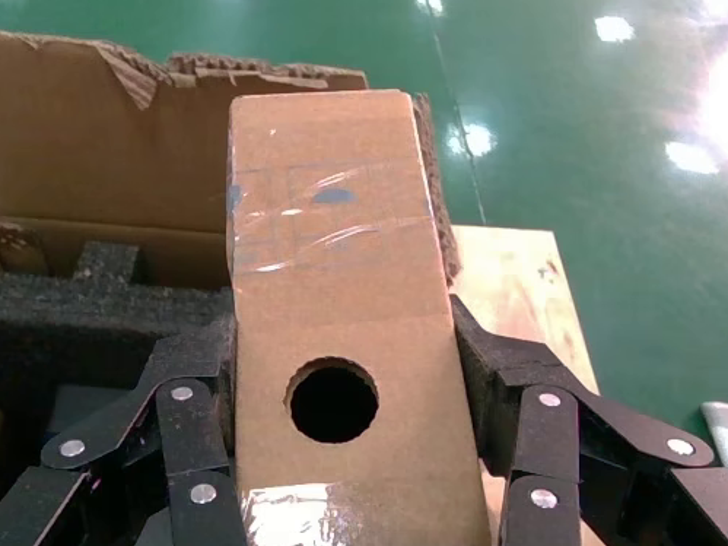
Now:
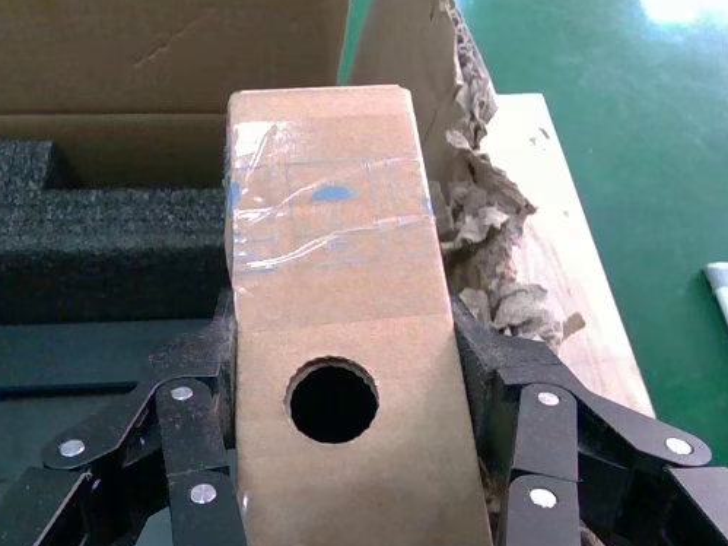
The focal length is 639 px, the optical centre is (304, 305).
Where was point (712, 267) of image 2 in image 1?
[709, 406]
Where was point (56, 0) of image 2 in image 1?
[162, 152]
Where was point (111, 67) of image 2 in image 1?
[193, 199]
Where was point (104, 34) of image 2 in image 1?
[192, 177]
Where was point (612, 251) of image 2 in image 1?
[612, 382]
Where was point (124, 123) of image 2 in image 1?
[195, 239]
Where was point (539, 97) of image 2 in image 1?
[549, 234]
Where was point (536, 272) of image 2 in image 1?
hidden
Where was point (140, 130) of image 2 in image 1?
[206, 245]
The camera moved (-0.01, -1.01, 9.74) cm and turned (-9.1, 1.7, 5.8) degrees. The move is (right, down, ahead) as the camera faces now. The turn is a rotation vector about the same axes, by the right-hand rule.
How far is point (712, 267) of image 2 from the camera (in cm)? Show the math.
In image 1: (709, 406)
Lens distortion: small
Corrected for the turn = (709, 406) rotated by (9.1, -1.7, -5.8) degrees = (683, 264)
Disparity in x = 683 - 712 = -29 px
Pixels from centre = 683 - 304 = 379 px
Depth = (focal length * move right - pixels from centre * move ahead) / disparity = (639 * (-0.01) - 379 * 9.74) / (-29) = (-6.39 - 3691.46) / (-29) = -3697.85 / (-29) = 127.5 cm
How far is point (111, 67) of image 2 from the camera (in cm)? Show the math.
In image 1: (193, 199)
Lens distortion: small
Corrected for the turn = (193, 199) rotated by (9.1, -1.7, -5.8) degrees = (153, 104)
Disparity in x = 153 - 111 = 42 px
Pixels from centre = 153 - 304 = -151 px
Depth = (focal length * move right - pixels from centre * move ahead) / disparity = (639 * (-0.01) - (-151) * 9.74) / 42 = (-6.39 - (-1470.74)) / 42 = 1464.35 / 42 = 34.9 cm
